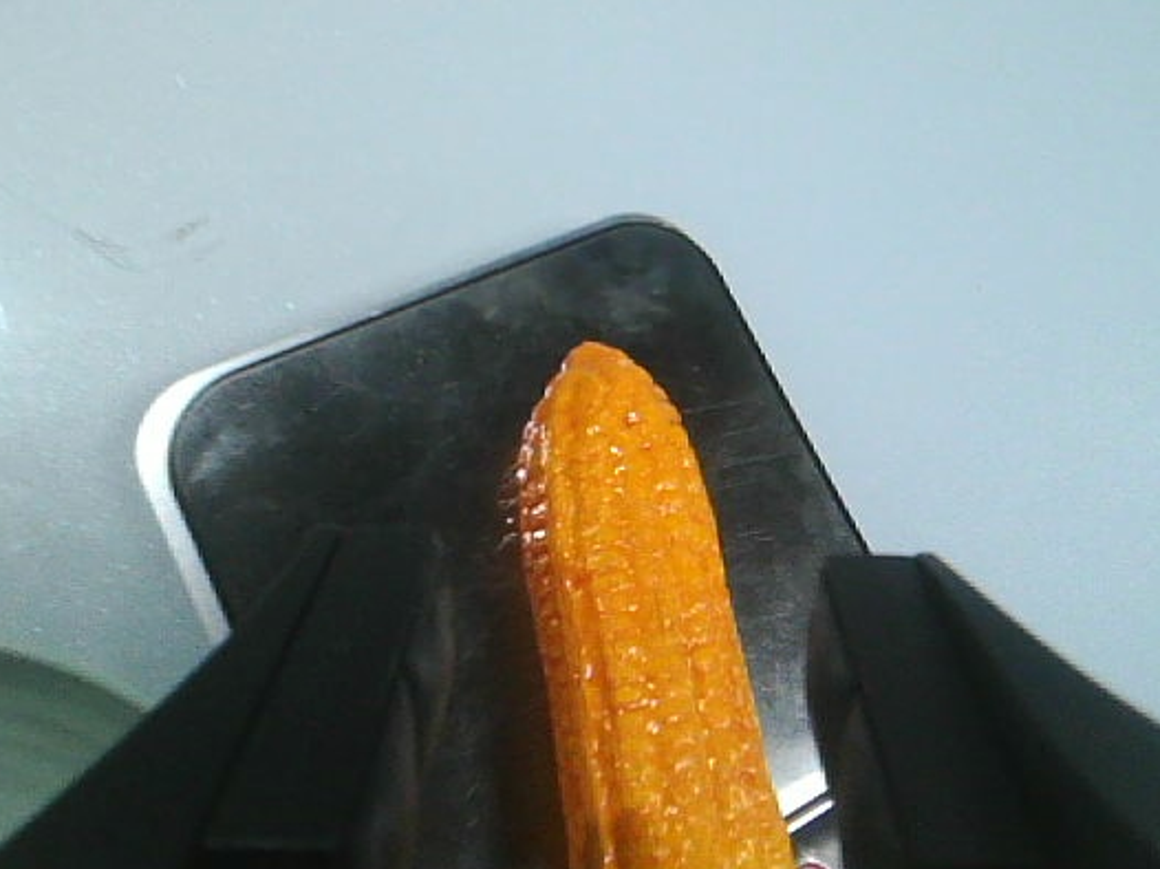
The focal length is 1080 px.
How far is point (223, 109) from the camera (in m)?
0.29
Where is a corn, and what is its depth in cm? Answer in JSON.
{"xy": [675, 834], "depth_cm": 18.7}
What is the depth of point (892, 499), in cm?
29.8
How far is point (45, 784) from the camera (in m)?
0.23
